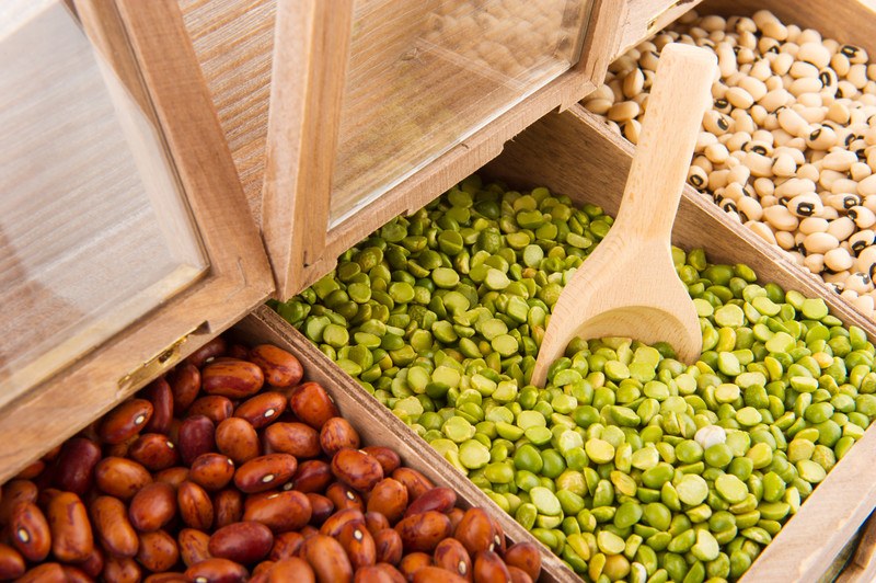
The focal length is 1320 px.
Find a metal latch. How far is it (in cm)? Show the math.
Pixel: (159, 361)
Edge pixels: (119, 391), (208, 324)
Size in the image = sqrt((208 - 119)**2 + (391 - 324)**2) = 111 px
Real size ~ 2.4 cm
Depth = focal length * real size / size in the image = 1320 * 2.4 / 111 = 28.5 cm
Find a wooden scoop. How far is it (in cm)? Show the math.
Pixel: (643, 228)
Edge pixels: (541, 386), (695, 47)
Size in the image = sqrt((695 - 541)**2 + (386 - 47)**2) = 372 px
Real size ~ 9.7 cm
Depth = focal length * real size / size in the image = 1320 * 9.7 / 372 = 34.4 cm
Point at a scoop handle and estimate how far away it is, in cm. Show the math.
Pixel: (668, 139)
Edge pixels: (642, 236), (692, 47)
Size in the image = sqrt((692 - 642)**2 + (236 - 47)**2) = 196 px
Real size ~ 4.8 cm
Depth = focal length * real size / size in the image = 1320 * 4.8 / 196 = 32.3 cm
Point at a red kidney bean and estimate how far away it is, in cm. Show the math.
Pixel: (69, 528)
Edge pixels: (62, 492), (76, 562)
Size in the image = sqrt((76 - 62)**2 + (562 - 492)**2) = 71 px
Real size ~ 1.5 cm
Depth = focal length * real size / size in the image = 1320 * 1.5 / 71 = 27.9 cm
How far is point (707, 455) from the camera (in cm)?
32.8
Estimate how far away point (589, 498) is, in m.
0.327
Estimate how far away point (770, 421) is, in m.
0.347
